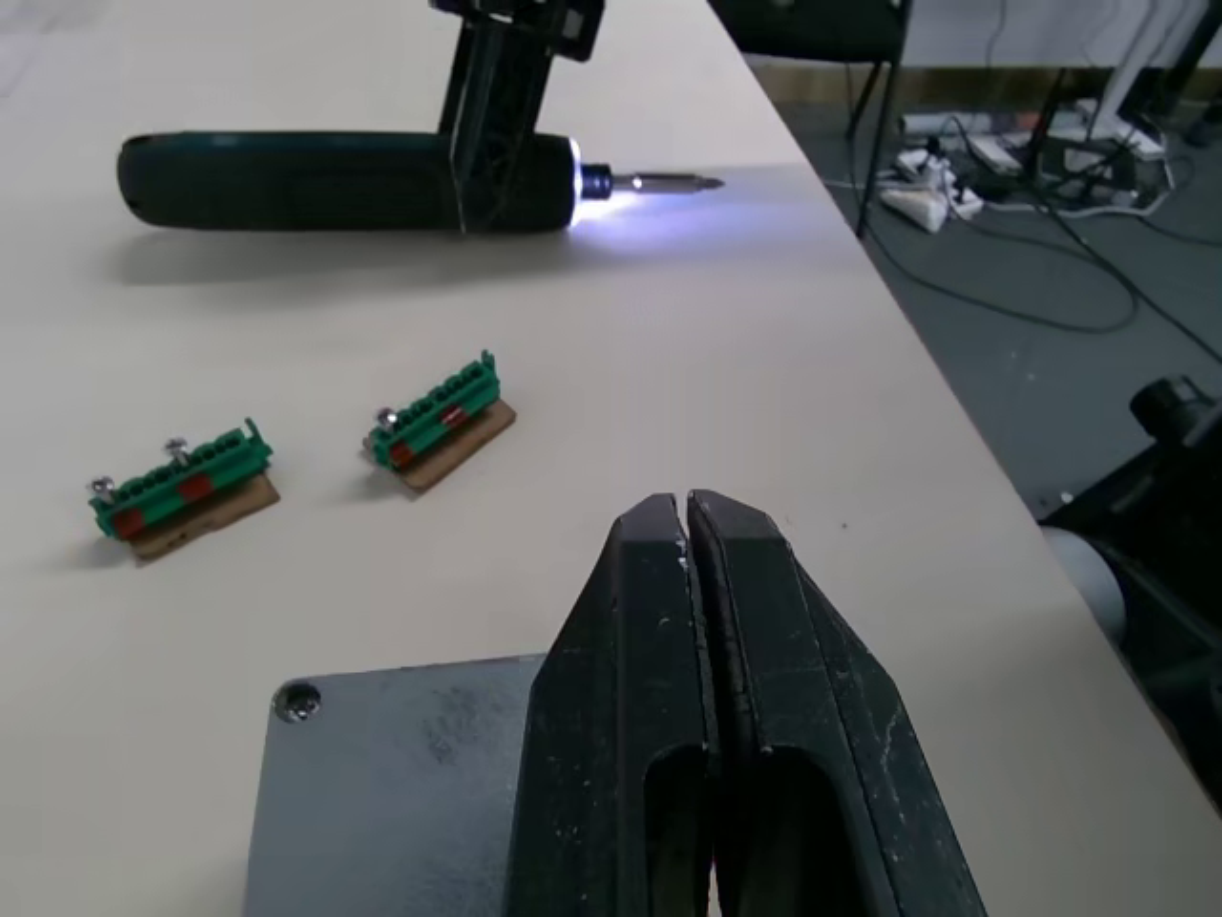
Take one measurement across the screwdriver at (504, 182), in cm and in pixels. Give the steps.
True size ≈ 25.1 cm
Edge pixels: (119, 180), (720, 184)
Size in the image = √((720 - 119)² + (184 - 180)²) = 601 px
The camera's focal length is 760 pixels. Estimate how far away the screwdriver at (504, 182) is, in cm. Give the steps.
Distance from the camera = focal length · true size / size in the image = 760 · 25.1 / 601 = 31.7 cm
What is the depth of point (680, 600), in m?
0.071
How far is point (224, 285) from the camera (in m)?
0.292
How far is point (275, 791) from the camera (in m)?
0.118
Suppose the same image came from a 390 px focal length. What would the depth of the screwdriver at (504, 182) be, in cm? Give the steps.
Distance from the camera = focal length · true size / size in the image = 390 · 25.1 / 601 = 16.3 cm
